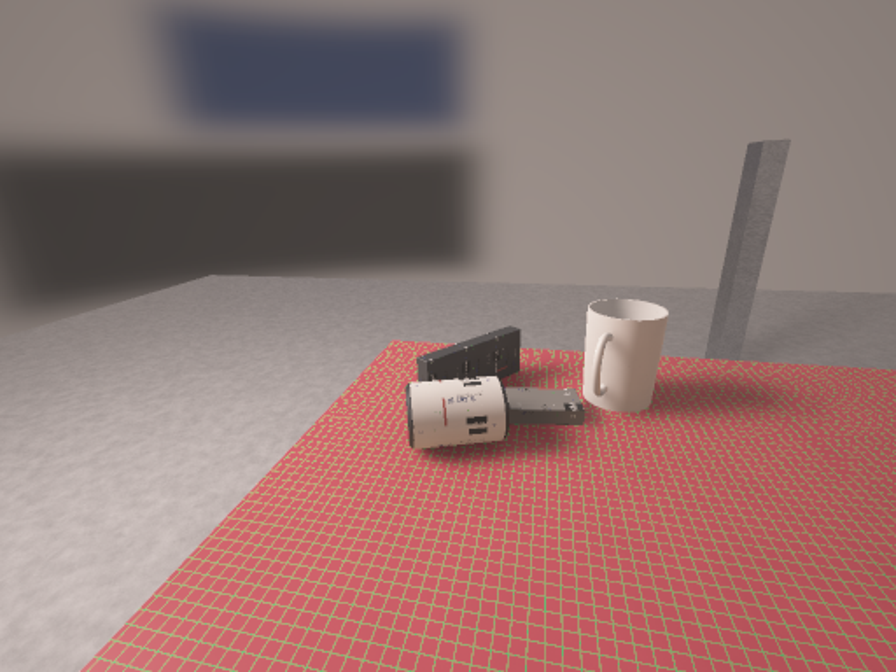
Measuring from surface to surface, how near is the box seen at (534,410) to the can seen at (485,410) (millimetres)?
12

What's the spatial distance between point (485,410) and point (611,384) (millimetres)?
188

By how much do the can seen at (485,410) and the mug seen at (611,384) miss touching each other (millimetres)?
116

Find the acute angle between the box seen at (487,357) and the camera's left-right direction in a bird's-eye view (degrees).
40

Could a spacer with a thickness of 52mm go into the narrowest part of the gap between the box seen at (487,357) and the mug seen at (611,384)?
yes

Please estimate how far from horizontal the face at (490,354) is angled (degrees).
90

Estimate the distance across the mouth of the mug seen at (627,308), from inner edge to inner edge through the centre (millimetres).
91

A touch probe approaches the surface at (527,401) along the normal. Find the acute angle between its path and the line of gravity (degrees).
2

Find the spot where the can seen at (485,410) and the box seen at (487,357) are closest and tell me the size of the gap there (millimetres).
32

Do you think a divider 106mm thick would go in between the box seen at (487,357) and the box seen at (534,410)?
no

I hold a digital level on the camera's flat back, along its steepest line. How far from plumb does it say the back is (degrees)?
21

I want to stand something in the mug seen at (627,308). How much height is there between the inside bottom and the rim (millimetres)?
121

